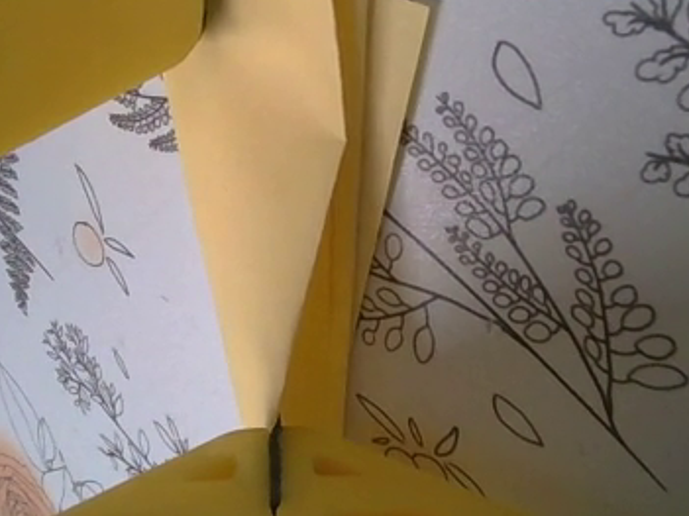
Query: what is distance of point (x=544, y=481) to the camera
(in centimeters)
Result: 8.7
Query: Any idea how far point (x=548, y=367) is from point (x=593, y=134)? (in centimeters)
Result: 2.5
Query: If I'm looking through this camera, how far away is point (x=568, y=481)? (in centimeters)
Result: 8.5
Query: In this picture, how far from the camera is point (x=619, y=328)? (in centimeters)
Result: 7.6
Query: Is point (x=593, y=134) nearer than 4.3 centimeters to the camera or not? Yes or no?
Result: No.
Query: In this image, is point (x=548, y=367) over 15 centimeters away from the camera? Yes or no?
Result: No.
